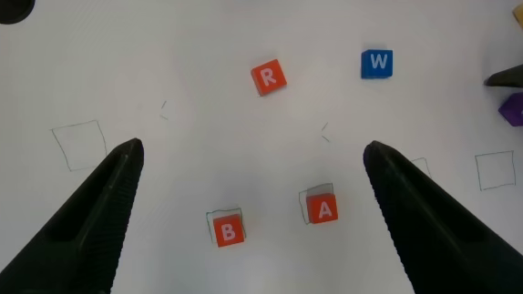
1. I'm wondering whether the orange block at 269,80 is less wide than 2.7 in.
yes
